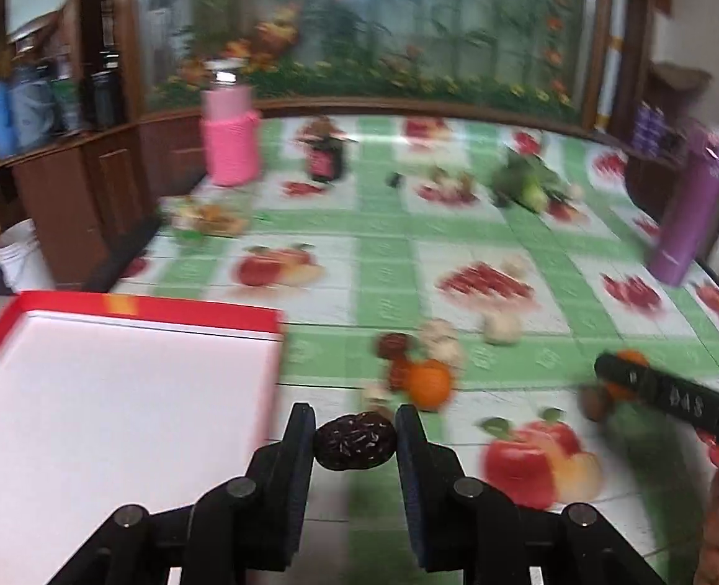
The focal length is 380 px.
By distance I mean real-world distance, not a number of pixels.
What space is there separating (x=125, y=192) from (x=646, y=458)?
165.3 centimetres

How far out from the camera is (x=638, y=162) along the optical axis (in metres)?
1.171

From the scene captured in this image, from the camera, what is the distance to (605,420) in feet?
0.741

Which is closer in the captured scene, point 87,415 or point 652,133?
point 87,415

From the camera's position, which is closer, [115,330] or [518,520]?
[518,520]

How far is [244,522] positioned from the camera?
0.218 feet

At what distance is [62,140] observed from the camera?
3.460ft

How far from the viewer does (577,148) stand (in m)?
0.618

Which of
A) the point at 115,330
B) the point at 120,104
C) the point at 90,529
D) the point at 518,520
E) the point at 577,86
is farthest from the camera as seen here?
the point at 577,86

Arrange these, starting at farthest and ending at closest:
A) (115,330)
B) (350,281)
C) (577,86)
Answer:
(577,86) → (350,281) → (115,330)

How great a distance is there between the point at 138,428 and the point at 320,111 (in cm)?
117.6

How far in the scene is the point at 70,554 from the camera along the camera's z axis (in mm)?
125

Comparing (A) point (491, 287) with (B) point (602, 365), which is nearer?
(B) point (602, 365)

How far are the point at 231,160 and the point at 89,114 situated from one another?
1136 mm

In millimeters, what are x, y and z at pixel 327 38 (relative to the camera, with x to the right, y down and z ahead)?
(-111, -910, 1147)

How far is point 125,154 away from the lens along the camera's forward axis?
120.5 cm

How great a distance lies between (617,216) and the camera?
1.757ft

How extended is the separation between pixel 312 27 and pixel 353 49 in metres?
0.168

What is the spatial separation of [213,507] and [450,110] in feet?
4.553

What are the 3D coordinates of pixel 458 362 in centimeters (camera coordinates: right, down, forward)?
(6.7, 4.7, 25.1)

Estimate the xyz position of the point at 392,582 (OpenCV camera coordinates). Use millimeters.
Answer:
(17, 143, 149)

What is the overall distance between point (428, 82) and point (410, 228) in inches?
43.04

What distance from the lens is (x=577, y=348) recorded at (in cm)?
28.7
